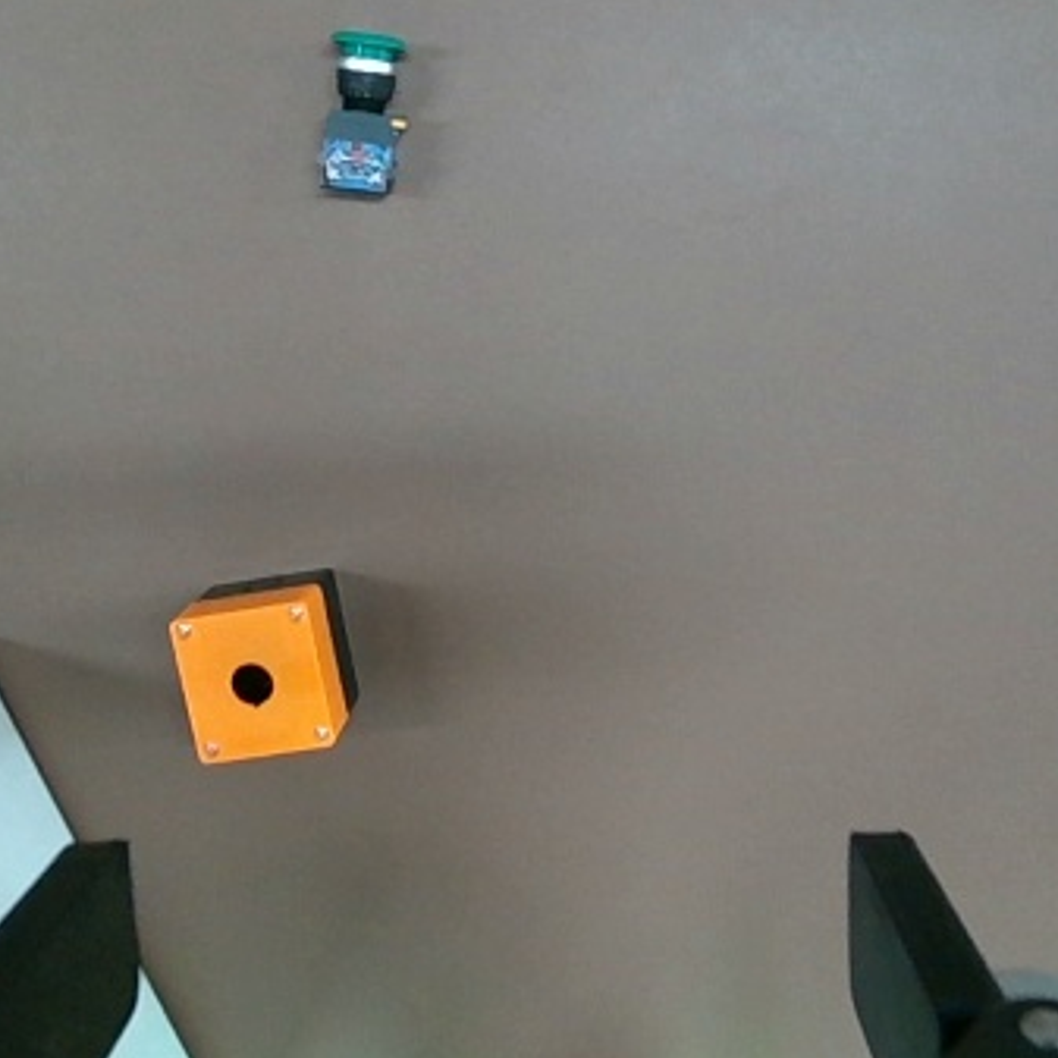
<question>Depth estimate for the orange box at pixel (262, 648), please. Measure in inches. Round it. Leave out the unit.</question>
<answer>24</answer>
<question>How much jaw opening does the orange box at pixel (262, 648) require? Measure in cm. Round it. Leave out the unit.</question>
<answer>8</answer>
